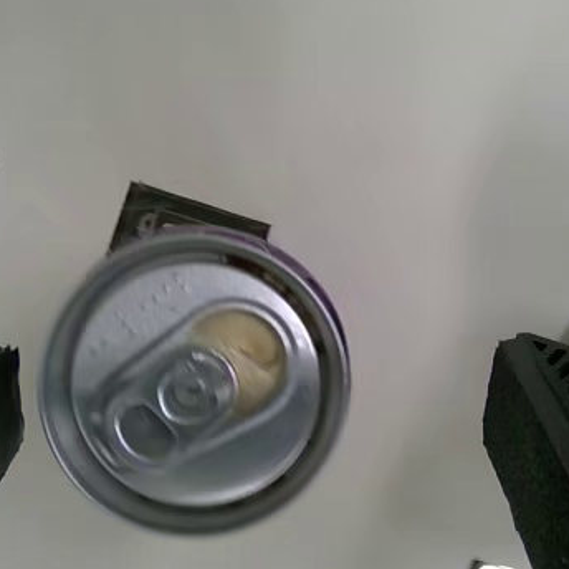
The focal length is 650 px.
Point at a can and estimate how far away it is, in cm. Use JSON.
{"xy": [196, 368], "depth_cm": 11.4}
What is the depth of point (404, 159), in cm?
26.5
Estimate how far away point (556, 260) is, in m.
0.271
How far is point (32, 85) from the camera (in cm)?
25.5
